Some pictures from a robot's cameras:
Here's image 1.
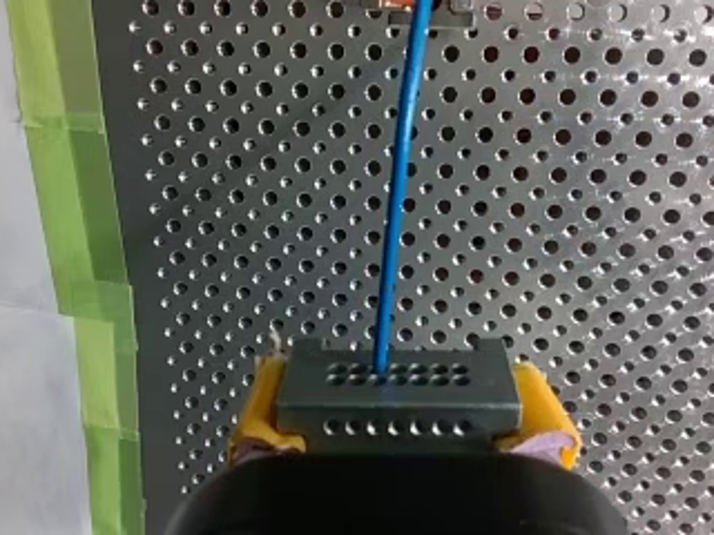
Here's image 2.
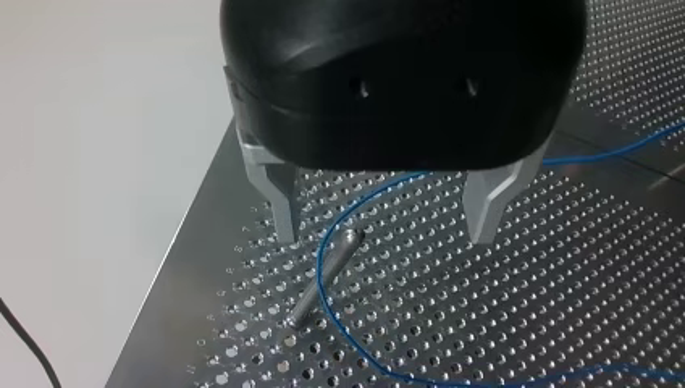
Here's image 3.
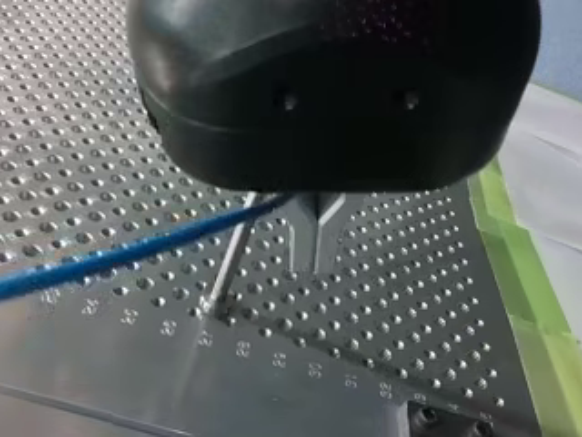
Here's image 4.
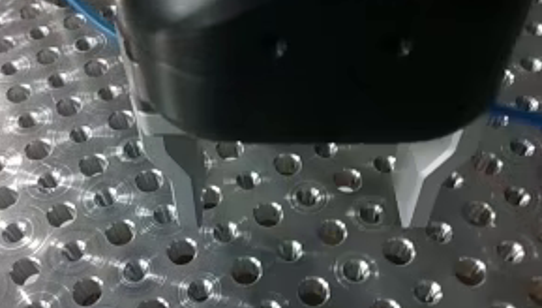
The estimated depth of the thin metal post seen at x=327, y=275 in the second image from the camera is 30.7 cm.
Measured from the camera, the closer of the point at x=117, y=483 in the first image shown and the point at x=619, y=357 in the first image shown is the point at x=619, y=357 in the first image shown.
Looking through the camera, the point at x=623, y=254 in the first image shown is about 36.5 cm away.
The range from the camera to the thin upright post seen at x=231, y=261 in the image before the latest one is 27.7 cm.
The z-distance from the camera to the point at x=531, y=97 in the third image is 79.2 cm.
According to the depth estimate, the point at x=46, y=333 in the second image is 34.9 cm from the camera.
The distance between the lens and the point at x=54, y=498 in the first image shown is 50.1 cm.
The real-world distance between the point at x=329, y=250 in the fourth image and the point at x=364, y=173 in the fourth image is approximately 3.0 cm.
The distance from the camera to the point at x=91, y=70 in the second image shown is 47.4 cm.
